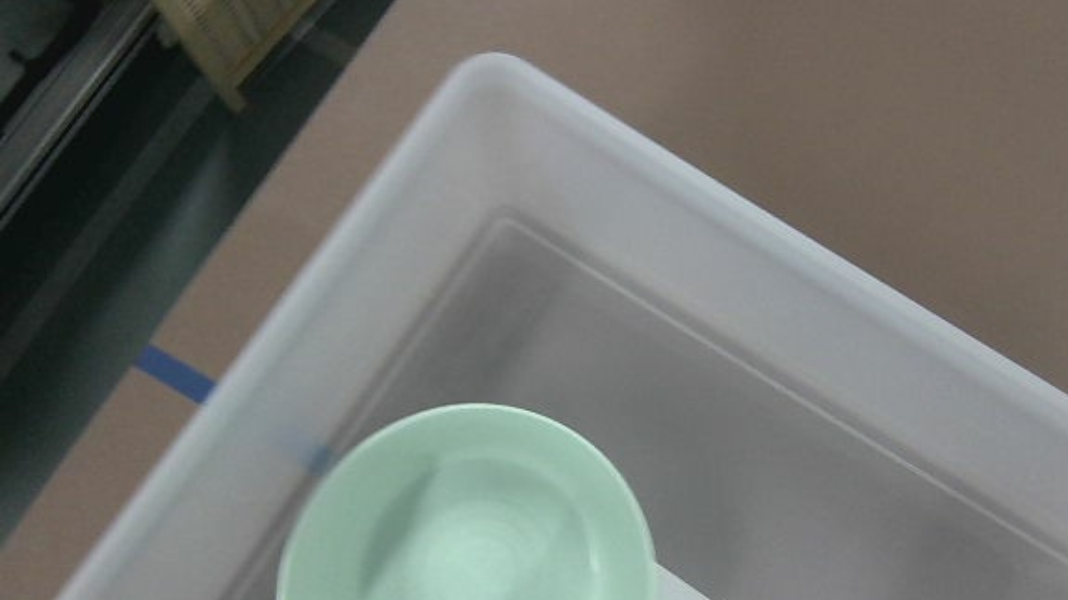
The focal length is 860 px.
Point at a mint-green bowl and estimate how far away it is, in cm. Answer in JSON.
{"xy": [468, 578], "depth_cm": 30.4}
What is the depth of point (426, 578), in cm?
30.3
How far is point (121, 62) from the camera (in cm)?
104.3
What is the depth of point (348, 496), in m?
0.295
